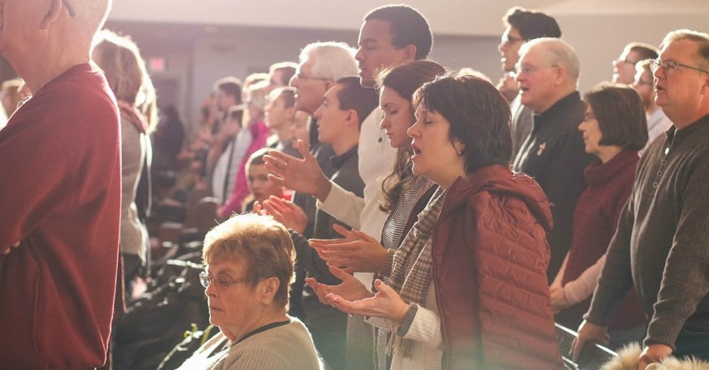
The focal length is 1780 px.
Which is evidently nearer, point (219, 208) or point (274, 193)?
point (274, 193)

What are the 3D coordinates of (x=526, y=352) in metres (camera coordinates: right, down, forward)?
(0.34, 0.33, 3.51)

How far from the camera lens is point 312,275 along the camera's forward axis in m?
6.03

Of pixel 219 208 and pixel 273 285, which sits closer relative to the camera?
pixel 273 285

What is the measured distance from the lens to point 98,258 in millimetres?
3650

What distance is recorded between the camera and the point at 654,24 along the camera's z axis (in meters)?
15.3

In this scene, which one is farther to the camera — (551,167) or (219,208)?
(219,208)

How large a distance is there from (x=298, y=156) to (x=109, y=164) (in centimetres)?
437

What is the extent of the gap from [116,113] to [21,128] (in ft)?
1.12

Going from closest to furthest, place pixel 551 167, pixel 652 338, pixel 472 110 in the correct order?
pixel 472 110, pixel 652 338, pixel 551 167

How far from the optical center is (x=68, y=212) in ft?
11.5

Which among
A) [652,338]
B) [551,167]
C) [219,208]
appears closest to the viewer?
[652,338]

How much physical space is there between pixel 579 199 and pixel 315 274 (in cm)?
161

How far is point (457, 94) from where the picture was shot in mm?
3794

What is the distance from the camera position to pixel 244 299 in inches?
162

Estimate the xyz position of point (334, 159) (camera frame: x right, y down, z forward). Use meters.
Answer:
(-0.07, -0.08, 5.97)

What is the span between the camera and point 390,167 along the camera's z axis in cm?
504

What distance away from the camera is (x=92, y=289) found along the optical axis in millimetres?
3653

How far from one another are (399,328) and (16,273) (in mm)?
774

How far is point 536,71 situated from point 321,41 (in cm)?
1396

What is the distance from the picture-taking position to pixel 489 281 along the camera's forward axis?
3486 millimetres

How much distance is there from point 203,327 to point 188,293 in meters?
0.25

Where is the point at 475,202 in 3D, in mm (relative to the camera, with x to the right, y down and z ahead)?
(241, 36, 3555)
